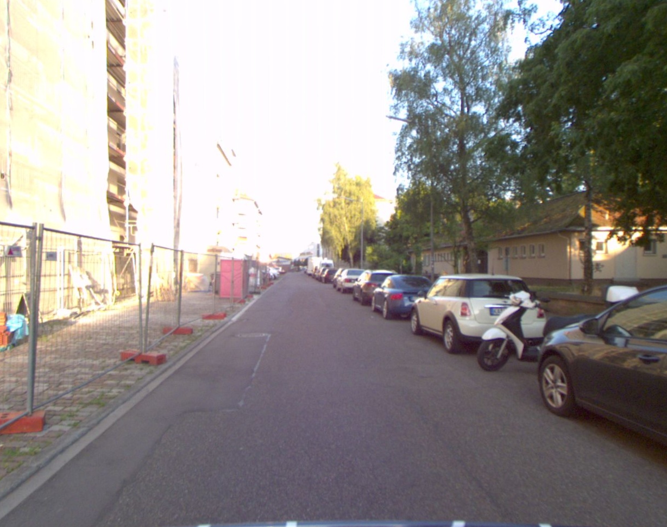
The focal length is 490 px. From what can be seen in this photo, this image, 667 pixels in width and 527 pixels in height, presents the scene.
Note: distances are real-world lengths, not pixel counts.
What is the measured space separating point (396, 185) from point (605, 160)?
1899 cm

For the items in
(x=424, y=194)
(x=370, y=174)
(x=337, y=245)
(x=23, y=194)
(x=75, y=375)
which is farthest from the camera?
(x=370, y=174)

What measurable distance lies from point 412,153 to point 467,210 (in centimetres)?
420

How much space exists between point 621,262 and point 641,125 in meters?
22.1

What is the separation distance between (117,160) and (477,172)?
15.8 m

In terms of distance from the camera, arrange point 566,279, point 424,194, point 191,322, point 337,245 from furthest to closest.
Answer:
point 337,245
point 566,279
point 424,194
point 191,322

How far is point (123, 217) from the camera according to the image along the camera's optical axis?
24270 mm

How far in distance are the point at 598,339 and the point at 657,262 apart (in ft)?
91.5

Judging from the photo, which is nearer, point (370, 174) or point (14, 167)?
point (14, 167)

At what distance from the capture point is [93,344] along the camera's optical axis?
1024cm

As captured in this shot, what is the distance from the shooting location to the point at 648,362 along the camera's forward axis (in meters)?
4.03

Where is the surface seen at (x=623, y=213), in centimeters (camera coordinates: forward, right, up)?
(1361, 745, 128)

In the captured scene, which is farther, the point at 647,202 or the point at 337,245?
the point at 337,245

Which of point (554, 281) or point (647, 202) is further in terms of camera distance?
point (554, 281)

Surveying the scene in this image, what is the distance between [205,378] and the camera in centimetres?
753

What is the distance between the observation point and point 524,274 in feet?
110

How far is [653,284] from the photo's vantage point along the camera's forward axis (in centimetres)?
2812

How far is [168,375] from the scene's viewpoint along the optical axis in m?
7.77

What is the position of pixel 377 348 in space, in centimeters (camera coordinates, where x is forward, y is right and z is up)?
(1005, 83, -172)

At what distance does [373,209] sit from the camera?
253ft

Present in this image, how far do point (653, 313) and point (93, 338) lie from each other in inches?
416

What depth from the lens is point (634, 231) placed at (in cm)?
1318

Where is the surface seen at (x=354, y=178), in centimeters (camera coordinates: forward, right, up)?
(7279, 261, 1232)
